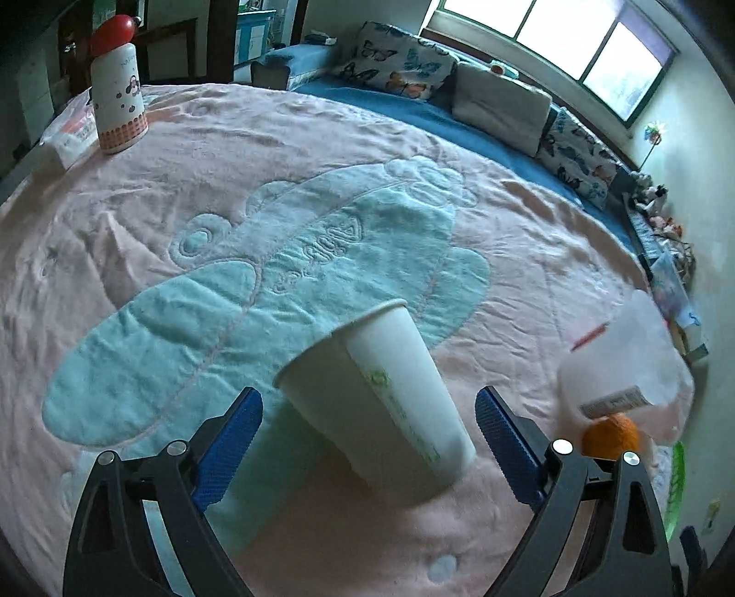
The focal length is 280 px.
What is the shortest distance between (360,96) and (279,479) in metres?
1.42

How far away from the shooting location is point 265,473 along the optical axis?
4.99 inches

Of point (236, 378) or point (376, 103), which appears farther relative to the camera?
point (376, 103)

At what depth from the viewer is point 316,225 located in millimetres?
210

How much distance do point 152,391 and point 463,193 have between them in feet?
1.06

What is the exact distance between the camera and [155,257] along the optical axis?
6.50 inches

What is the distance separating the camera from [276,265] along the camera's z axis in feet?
0.62

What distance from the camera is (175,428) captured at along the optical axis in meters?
0.12

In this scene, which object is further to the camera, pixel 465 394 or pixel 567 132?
pixel 567 132

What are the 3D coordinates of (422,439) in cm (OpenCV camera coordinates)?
(2.2, 5.1, 10.3)

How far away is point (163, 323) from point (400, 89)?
5.066 ft

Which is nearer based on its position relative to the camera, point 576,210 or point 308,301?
point 308,301

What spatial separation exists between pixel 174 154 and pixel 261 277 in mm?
194

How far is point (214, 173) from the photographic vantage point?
21.0 cm

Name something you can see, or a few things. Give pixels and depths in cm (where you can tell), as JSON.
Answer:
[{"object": "orange peel", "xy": [611, 436]}, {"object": "fallen paper cup", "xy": [386, 404], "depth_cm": 10.5}]

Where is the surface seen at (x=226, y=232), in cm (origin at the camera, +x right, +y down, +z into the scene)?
(-10.7, -6.0, 19.0)

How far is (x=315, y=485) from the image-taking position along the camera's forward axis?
12.9 cm

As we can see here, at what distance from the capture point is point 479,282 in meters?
0.22
